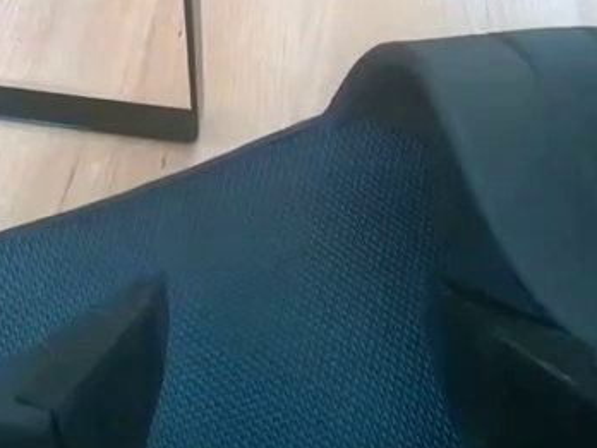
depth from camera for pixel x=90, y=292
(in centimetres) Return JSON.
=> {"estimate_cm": 11.5}
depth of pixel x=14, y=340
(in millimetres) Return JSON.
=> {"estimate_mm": 110}
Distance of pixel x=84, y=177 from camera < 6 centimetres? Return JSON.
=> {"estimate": false}
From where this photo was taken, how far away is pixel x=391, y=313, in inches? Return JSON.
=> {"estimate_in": 4.6}
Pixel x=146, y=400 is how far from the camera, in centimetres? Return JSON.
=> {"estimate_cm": 9.3}
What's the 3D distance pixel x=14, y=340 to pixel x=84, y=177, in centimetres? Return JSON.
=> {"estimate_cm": 5.1}
